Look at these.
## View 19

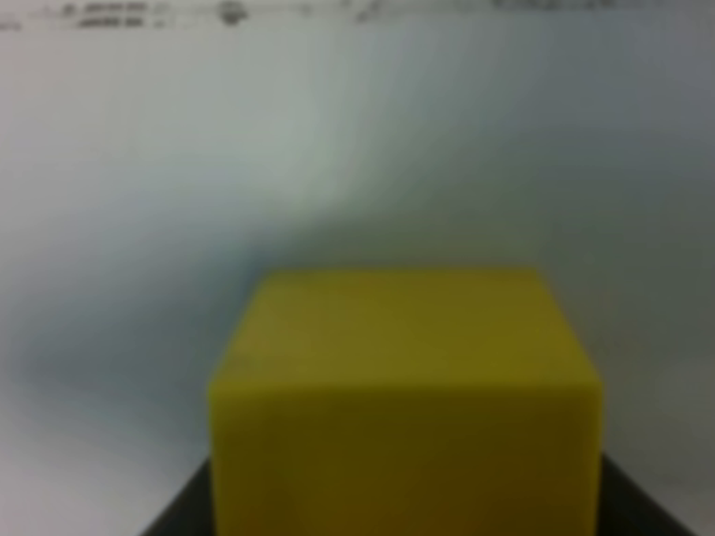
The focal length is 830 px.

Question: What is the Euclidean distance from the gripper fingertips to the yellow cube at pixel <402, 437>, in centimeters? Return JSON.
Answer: {"value_cm": 3.2}

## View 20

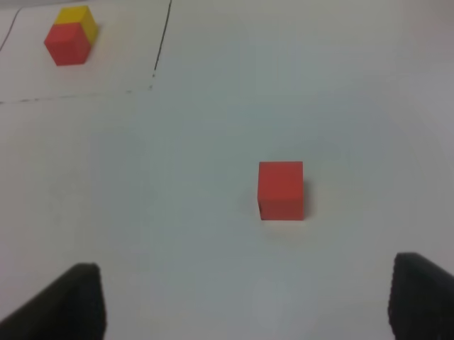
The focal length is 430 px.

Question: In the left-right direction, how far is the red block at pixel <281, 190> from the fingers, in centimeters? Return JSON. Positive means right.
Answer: {"right_cm": 5.2}

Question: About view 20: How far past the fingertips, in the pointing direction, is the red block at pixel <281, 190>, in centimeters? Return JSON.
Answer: {"value_cm": 24.0}

